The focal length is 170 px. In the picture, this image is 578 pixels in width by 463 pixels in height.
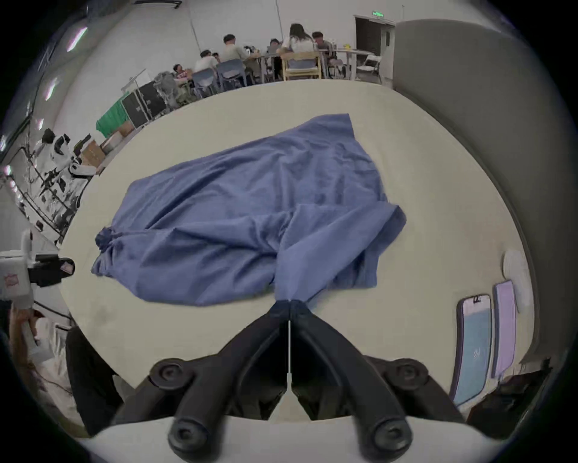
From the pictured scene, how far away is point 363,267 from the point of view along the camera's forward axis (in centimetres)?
18.5

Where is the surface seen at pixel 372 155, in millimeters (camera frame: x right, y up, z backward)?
(173, 158, -307)

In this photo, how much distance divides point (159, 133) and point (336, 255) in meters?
1.065

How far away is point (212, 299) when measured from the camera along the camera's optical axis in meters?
0.194

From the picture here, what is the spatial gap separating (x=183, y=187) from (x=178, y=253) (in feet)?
0.588

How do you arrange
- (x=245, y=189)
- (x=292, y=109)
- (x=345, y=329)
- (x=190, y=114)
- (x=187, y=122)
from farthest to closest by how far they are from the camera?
1. (x=190, y=114)
2. (x=187, y=122)
3. (x=292, y=109)
4. (x=245, y=189)
5. (x=345, y=329)

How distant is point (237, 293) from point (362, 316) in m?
0.148

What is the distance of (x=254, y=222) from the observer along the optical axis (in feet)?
0.715

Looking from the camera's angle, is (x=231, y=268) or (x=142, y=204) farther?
(x=142, y=204)

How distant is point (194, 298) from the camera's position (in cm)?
19.4

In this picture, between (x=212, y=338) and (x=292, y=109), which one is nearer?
(x=212, y=338)

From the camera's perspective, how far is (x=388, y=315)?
16.1 centimetres

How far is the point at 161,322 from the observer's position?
184 mm

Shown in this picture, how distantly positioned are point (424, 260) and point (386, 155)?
0.234 m

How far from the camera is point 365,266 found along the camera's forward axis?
7.32 inches

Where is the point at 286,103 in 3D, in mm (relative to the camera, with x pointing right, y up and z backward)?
(-9, 485, -532)

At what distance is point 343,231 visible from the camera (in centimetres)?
16.7

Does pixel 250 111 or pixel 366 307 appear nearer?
pixel 366 307

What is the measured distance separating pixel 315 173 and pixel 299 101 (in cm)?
47.1

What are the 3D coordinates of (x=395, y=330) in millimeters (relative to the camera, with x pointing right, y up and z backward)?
(122, -112, -151)

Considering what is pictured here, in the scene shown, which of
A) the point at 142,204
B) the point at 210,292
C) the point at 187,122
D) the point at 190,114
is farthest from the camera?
the point at 190,114

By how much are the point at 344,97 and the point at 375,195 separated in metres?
0.587

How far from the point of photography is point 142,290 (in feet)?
0.643
